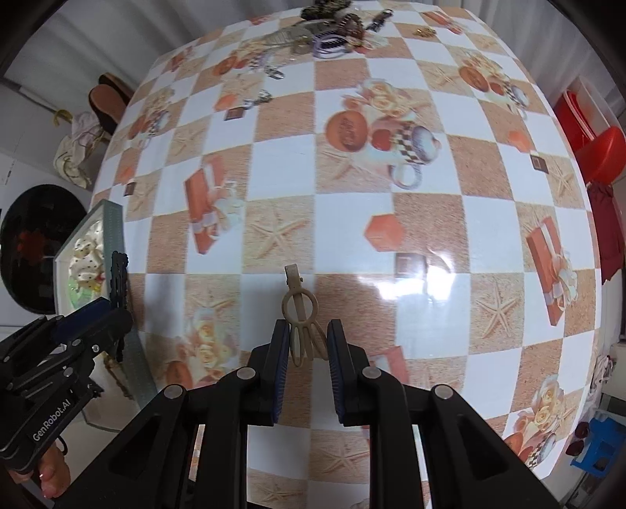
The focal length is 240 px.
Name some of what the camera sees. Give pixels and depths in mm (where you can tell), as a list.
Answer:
- red chair (599,153)
- beige hair clip (299,317): 130 mm

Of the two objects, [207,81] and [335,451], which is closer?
[335,451]

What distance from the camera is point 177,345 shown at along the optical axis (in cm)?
20.8

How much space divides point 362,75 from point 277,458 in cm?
40.9

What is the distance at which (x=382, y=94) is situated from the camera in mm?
196

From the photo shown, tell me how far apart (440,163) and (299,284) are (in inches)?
6.49

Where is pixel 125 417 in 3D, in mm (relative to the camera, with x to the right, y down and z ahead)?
(-254, 210, 214)

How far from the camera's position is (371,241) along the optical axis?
18.2 cm

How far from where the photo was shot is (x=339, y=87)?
0.21m

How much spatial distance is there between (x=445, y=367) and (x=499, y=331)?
57 mm

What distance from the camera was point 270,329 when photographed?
0.625 ft

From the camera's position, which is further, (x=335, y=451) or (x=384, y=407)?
(x=335, y=451)

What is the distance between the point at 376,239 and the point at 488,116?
0.20 m

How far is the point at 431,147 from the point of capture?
17.9 centimetres

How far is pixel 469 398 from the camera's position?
0.15 m

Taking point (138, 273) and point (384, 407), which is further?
point (138, 273)

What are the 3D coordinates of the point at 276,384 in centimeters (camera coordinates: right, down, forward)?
(-1.0, 3.8, 7.2)

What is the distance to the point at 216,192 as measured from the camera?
21.9cm
